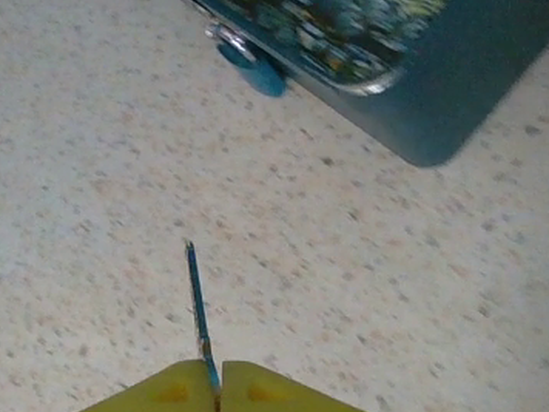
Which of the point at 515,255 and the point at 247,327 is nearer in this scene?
the point at 515,255

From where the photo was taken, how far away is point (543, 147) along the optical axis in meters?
0.20

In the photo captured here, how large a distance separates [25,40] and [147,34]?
0.10 metres

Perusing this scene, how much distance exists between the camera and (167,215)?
0.27 metres

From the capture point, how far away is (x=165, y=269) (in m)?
0.26

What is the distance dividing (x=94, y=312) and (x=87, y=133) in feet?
0.30

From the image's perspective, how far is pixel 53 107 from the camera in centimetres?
31.7

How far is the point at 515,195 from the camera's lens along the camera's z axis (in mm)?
203

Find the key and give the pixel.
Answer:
[199, 303]

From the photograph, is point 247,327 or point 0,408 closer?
point 247,327

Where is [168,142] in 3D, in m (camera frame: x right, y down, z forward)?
(-0.049, -0.029, 0.274)

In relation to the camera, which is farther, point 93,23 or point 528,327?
point 93,23

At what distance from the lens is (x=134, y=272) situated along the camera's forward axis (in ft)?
0.87

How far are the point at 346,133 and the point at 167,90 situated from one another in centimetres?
9.5

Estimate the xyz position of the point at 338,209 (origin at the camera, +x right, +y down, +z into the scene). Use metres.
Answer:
(0.023, 0.001, 0.230)

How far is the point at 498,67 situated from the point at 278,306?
112 mm

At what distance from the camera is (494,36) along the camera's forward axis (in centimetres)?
17.2

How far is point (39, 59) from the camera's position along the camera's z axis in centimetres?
33.3
